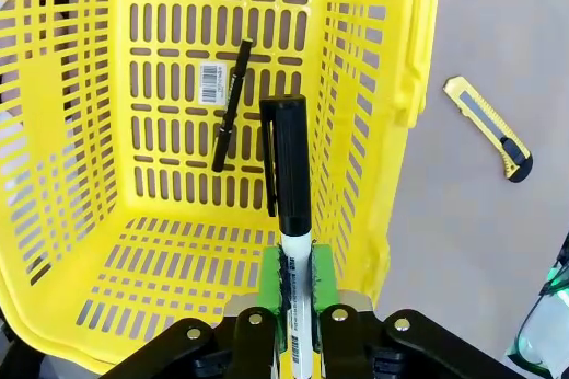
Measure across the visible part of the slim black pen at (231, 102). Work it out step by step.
True size ≈ 12.5 cm
Edge pixels: (216, 170), (247, 39)
Size in the image = sqrt((247 - 216)^2 + (170 - 39)^2) = 135 px
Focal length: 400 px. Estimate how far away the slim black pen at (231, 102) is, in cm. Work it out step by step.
Depth = focal length * true size / size in the image = 400 * 12.5 / 135 = 37.0 cm
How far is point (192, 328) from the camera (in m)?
0.099
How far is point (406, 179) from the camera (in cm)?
38.6
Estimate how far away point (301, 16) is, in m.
0.331
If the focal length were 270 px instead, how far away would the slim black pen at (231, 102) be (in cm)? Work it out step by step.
Depth = focal length * true size / size in the image = 270 * 12.5 / 135 = 25.0 cm
